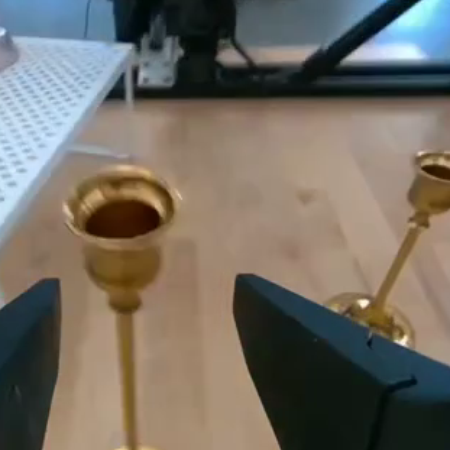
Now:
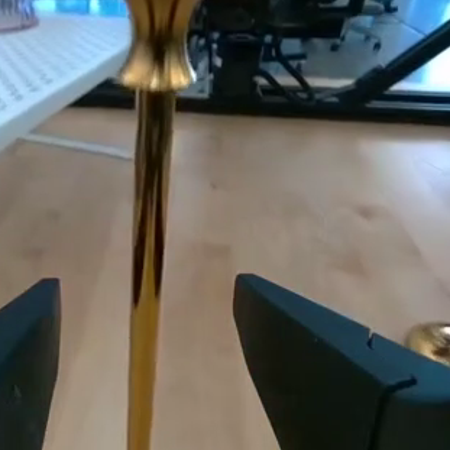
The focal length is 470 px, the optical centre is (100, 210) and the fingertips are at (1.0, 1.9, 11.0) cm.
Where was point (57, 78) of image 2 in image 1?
[57, 129]
